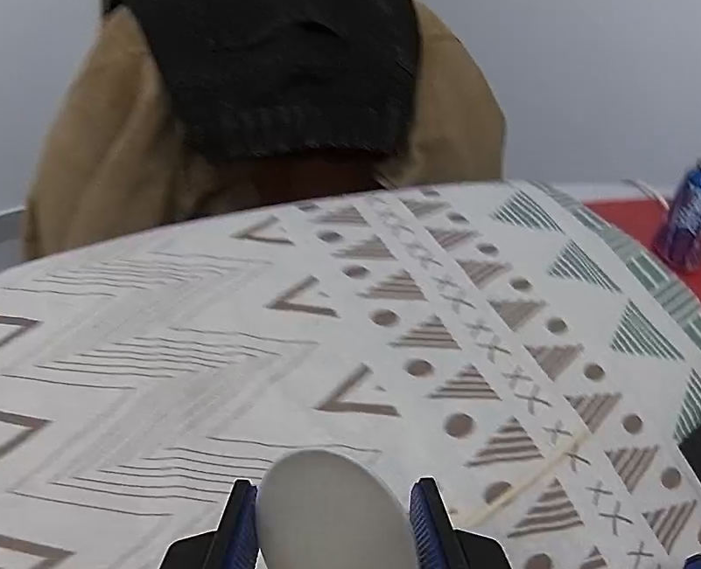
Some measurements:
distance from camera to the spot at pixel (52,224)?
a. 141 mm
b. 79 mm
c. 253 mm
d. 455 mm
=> d
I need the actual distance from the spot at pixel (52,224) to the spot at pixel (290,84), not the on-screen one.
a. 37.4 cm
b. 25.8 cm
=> b
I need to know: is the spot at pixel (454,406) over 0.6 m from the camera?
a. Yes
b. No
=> b
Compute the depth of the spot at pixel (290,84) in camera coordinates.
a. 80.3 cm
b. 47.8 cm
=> b
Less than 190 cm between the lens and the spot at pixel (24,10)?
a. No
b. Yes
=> b
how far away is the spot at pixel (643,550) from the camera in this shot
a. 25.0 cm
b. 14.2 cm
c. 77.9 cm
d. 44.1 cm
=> a
